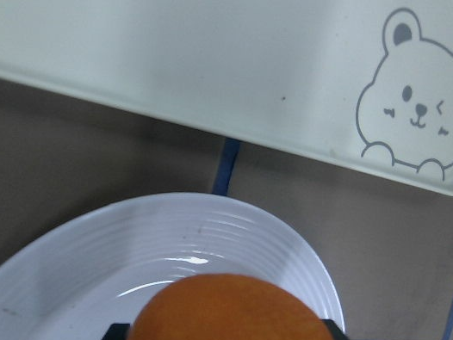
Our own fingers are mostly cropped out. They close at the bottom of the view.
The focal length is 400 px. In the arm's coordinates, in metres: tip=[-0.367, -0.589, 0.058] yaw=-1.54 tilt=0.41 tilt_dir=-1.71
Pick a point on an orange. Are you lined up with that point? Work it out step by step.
Orange: pixel (231, 339)
Where the gripper would land: (171, 289)
Offset right in the image ≈ -0.009 m, ignoring height (the point only appears right of the landing spot because of the viewpoint)
Offset up in the image ≈ 0.014 m, ignoring height (the point only appears below the landing spot because of the viewpoint)
Image right, in the arm's axes = (cos(yaw), sin(yaw)) = (cos(-1.54), sin(-1.54)) = (0.031, -1.000)
Image up, in the arm's axes = (-sin(yaw), cos(yaw)) = (1.000, 0.031)
Move = offset right × image right + offset up × image up = -0.009 × (0.031, -1.000) + 0.014 × (1.000, 0.031) = (0.014, 0.009) m
Goal = tip + move = (-0.367, -0.589) + (0.014, 0.009) = (-0.353, -0.580) m
Length of the move = √(0.014² + 0.009²) = 0.017 m
Lined up (within 0.02 m)? 0.017 < 0.02, so yes
